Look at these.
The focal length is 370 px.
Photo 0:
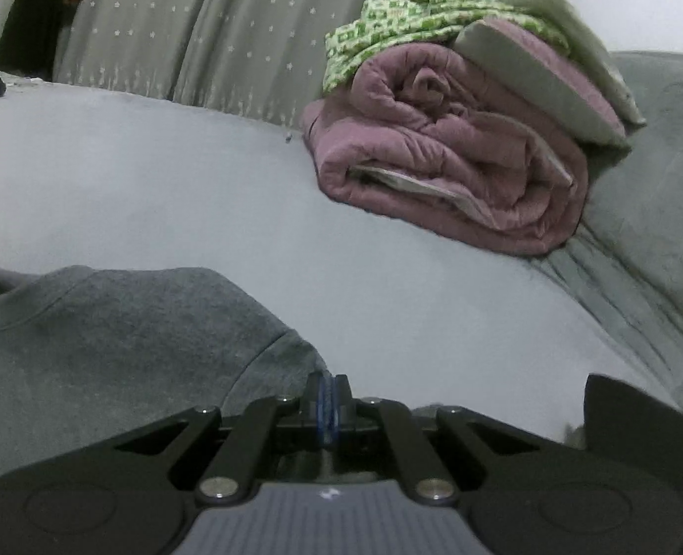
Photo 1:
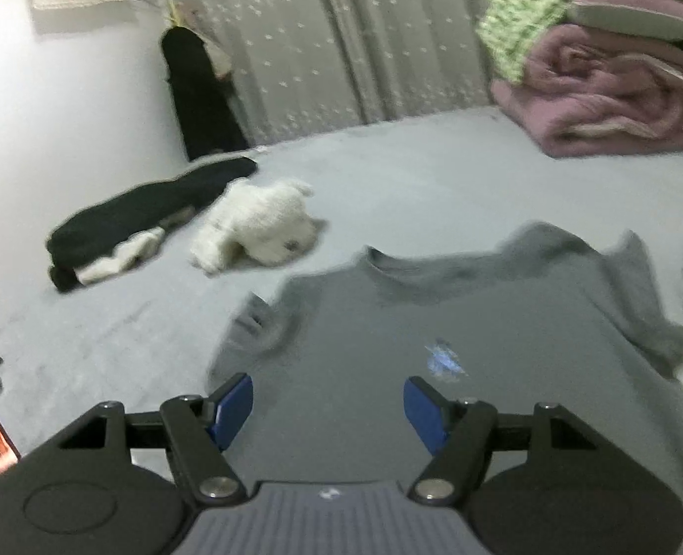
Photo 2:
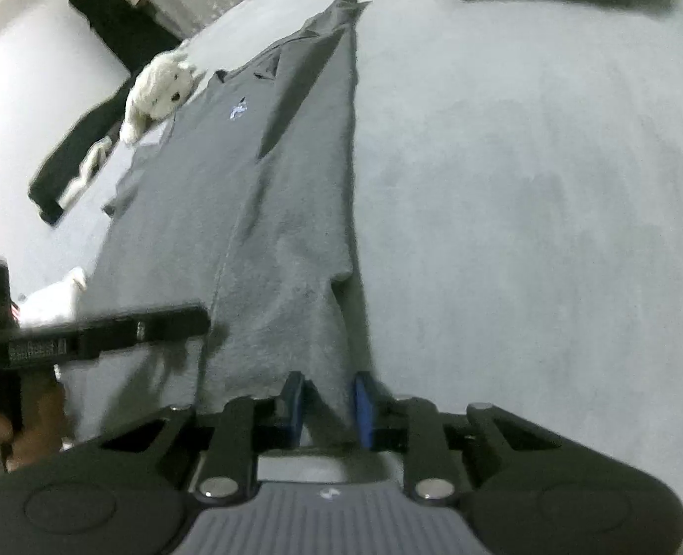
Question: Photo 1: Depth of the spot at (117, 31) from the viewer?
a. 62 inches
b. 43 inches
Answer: a. 62 inches

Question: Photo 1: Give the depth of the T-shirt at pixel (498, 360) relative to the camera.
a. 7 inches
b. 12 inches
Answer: b. 12 inches

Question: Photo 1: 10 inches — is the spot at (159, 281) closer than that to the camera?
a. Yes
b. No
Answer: b. No

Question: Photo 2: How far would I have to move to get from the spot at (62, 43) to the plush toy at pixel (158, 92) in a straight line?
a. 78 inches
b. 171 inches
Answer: a. 78 inches

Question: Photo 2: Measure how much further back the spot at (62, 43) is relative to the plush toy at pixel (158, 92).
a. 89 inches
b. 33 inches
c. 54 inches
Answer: b. 33 inches

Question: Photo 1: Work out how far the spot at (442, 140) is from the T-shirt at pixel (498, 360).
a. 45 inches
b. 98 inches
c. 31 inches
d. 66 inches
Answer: c. 31 inches

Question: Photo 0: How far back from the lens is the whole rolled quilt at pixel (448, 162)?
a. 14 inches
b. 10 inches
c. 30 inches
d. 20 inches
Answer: d. 20 inches

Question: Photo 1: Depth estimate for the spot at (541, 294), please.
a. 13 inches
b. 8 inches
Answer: a. 13 inches

